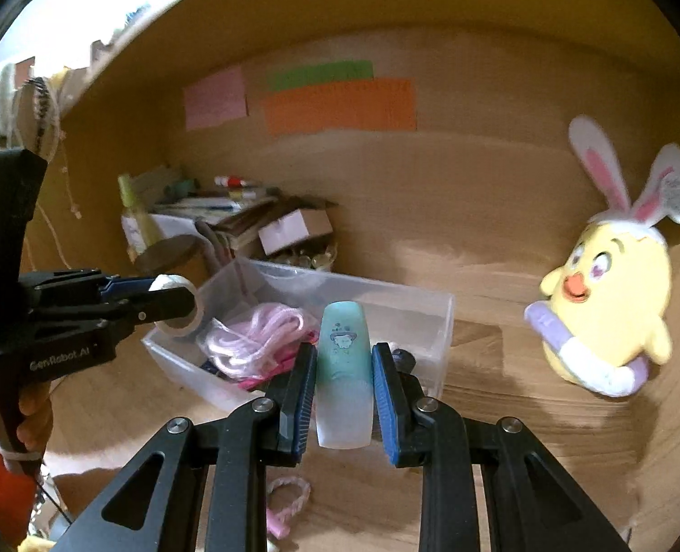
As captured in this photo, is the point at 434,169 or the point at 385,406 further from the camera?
the point at 434,169

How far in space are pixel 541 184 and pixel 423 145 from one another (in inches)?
5.84

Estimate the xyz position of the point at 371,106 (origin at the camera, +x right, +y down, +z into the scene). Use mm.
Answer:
(37, -202, 288)

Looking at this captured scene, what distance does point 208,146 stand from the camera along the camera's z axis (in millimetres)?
403

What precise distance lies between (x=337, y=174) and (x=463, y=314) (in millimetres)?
245

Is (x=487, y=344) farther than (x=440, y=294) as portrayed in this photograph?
Yes

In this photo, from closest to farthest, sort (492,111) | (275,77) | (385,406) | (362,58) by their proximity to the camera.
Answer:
(385,406) < (492,111) < (362,58) < (275,77)

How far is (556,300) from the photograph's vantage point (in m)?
0.224

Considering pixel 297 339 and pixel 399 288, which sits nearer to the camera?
pixel 399 288

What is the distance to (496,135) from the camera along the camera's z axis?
9.72 inches

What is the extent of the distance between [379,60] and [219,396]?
1.260 feet

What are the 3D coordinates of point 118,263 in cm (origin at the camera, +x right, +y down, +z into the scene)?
(-40.9, -2.7, 39.8)

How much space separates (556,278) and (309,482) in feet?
1.145

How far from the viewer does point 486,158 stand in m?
0.266

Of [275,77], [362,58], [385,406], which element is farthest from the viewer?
[275,77]

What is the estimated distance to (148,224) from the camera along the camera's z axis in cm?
32.0

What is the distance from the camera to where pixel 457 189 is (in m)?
0.300

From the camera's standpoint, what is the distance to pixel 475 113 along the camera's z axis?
244mm

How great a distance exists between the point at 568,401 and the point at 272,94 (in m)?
0.520

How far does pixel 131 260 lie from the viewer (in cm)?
35.0

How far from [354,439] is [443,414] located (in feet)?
0.179

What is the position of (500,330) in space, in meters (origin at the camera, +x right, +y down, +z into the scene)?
(0.197, 0.066, 0.299)

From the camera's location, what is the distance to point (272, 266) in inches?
12.51
